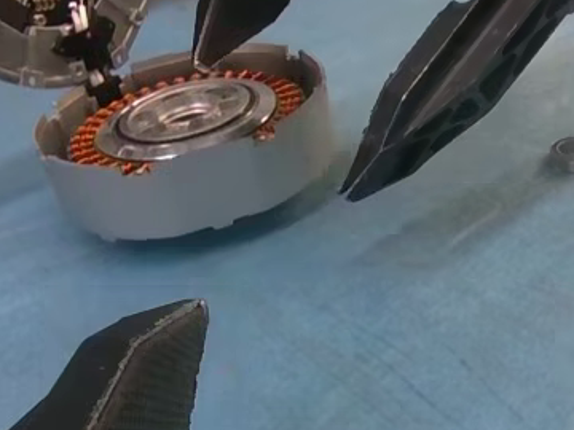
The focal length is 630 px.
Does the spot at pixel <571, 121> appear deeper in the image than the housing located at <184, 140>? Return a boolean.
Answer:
True
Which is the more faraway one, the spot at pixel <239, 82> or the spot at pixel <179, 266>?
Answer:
The spot at pixel <239, 82>.
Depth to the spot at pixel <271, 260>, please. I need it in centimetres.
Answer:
18.6 centimetres.
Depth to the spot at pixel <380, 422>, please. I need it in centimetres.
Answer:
The spot at pixel <380, 422> sits about 13.0 centimetres away.
